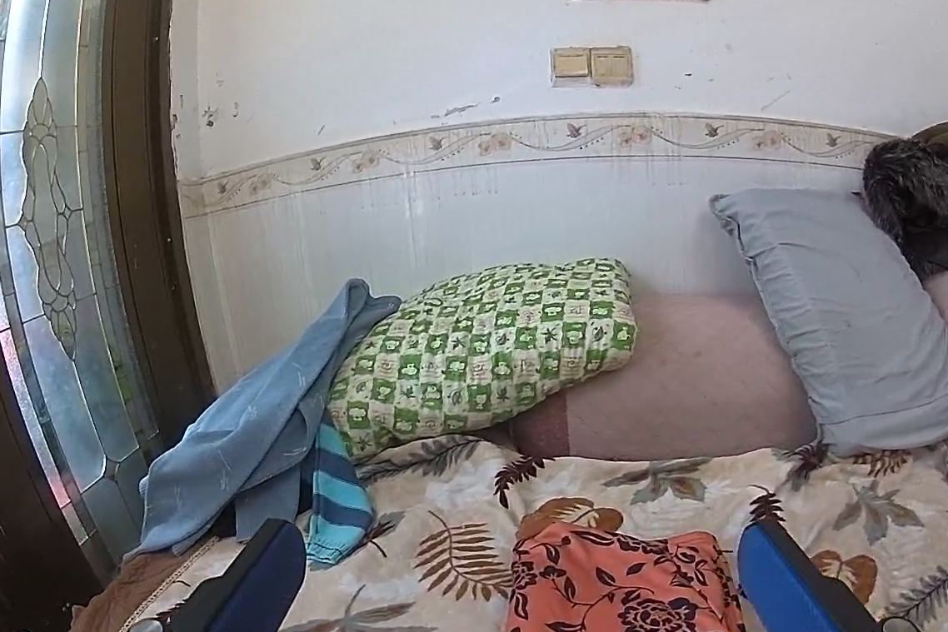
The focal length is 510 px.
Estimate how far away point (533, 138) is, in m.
1.012
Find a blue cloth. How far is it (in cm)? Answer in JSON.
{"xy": [239, 455], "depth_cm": 64.4}
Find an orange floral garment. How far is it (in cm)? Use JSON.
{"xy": [624, 631], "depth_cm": 43.2}
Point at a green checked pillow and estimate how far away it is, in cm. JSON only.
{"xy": [476, 349], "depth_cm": 80.5}
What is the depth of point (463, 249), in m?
1.114
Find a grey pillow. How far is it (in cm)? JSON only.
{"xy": [887, 379], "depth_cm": 67.6}
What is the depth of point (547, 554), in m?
0.538
